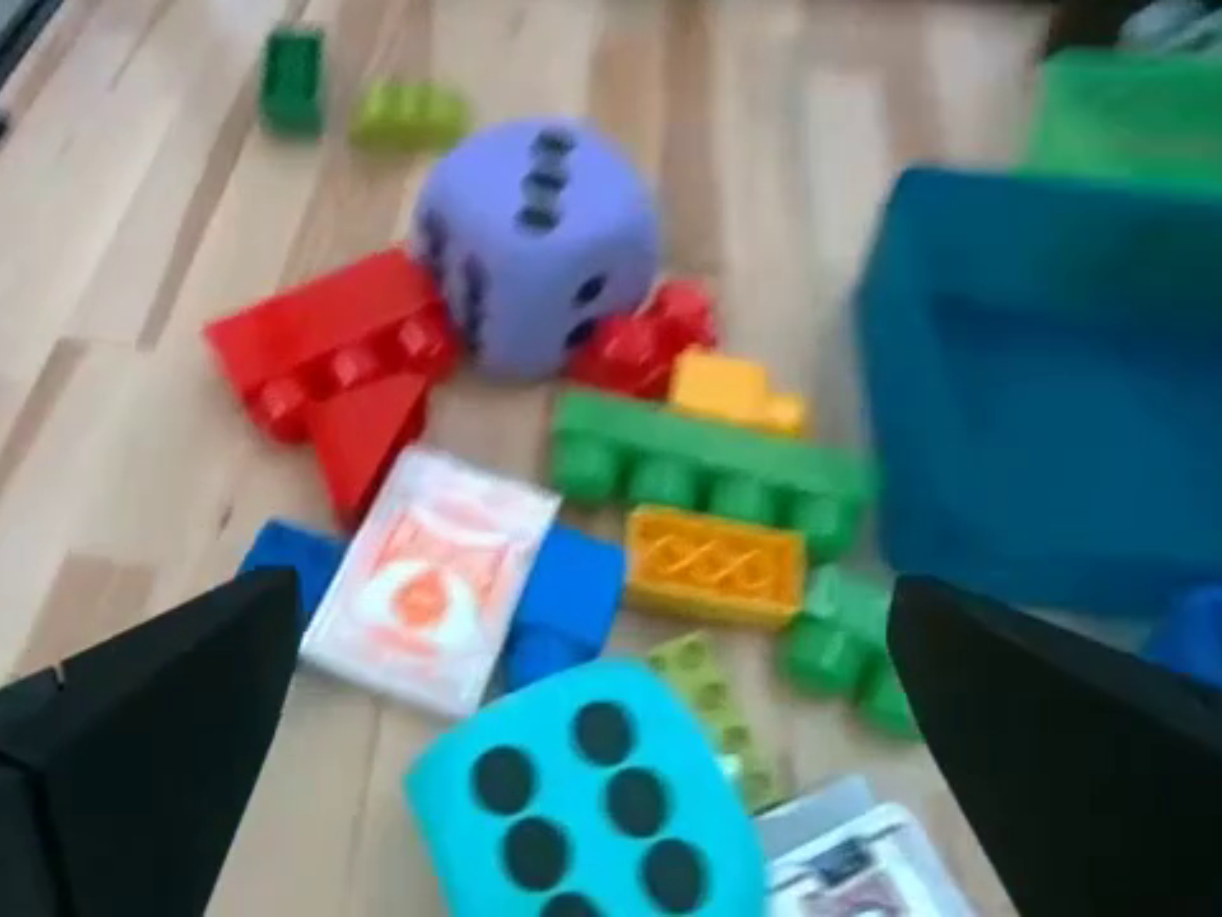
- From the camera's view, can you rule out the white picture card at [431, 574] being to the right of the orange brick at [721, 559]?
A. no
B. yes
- B
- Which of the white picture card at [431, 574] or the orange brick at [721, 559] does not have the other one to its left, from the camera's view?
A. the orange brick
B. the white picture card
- B
